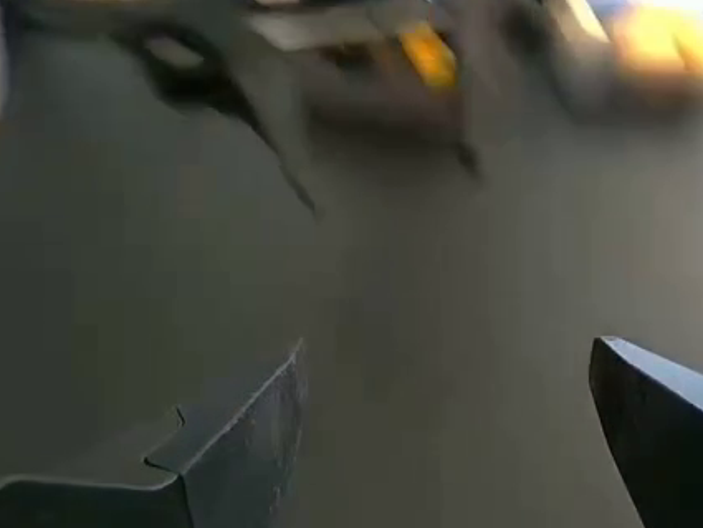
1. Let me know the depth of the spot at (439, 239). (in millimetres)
408 mm
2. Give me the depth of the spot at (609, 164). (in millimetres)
466 mm
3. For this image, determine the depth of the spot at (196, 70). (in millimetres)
235 mm
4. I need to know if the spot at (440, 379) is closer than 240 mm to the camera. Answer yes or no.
no
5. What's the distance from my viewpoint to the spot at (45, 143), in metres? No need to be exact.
0.47 m
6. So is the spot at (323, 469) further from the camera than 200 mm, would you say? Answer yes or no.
yes
